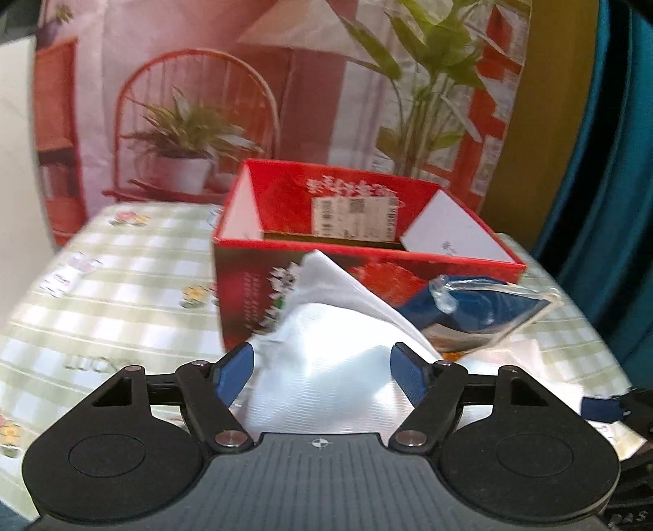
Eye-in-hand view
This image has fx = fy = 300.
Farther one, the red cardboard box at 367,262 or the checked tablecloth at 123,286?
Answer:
checked tablecloth
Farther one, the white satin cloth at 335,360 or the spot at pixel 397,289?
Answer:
spot at pixel 397,289
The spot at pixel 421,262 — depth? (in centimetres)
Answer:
24.3
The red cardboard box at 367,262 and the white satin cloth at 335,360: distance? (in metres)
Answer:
0.116
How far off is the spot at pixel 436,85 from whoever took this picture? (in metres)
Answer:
0.517
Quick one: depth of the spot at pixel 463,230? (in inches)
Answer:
14.8
